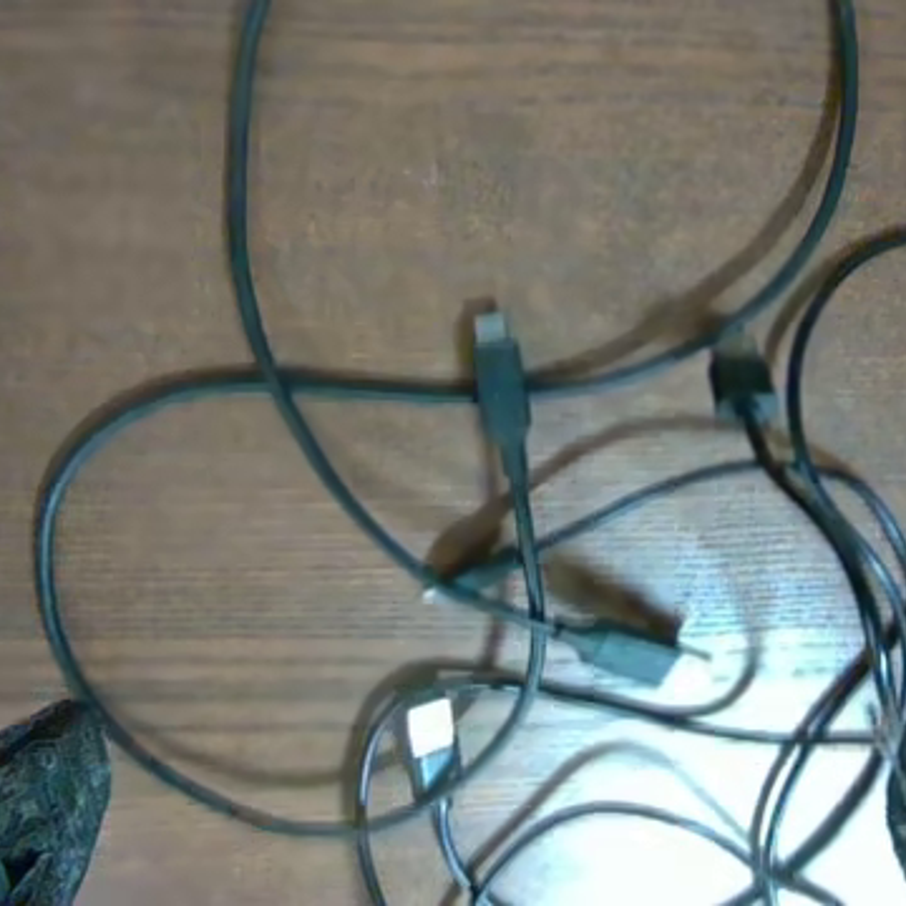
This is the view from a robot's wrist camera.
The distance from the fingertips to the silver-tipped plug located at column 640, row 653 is 0.129 meters.
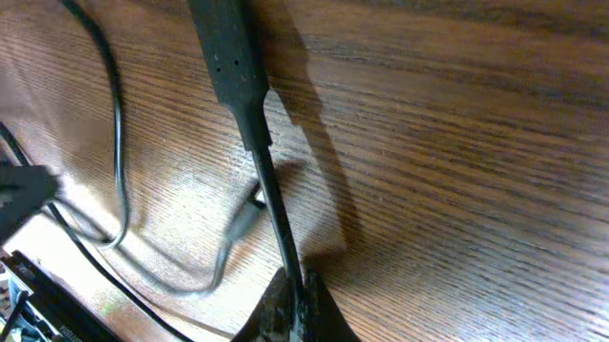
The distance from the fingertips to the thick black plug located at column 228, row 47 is 0.069 meters.
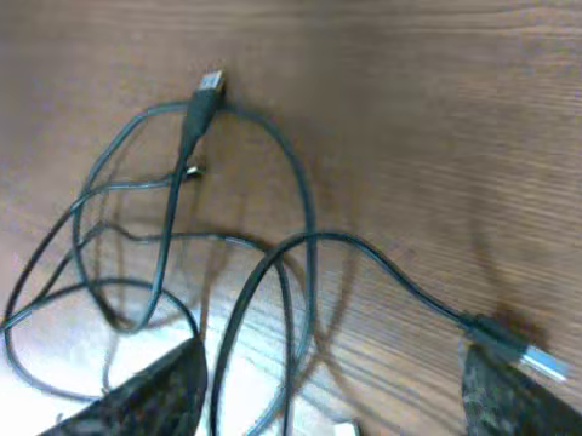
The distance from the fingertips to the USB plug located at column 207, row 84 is 0.169 meters.
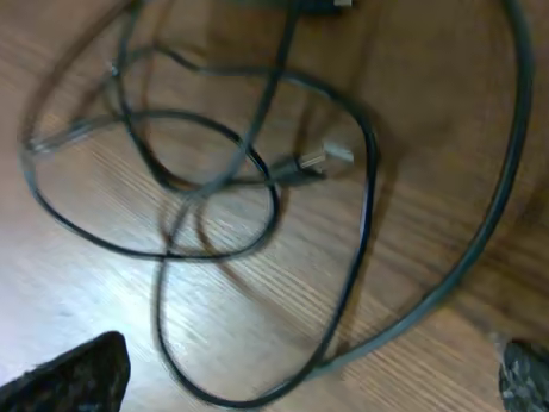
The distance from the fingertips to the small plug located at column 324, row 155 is 0.079 meters.
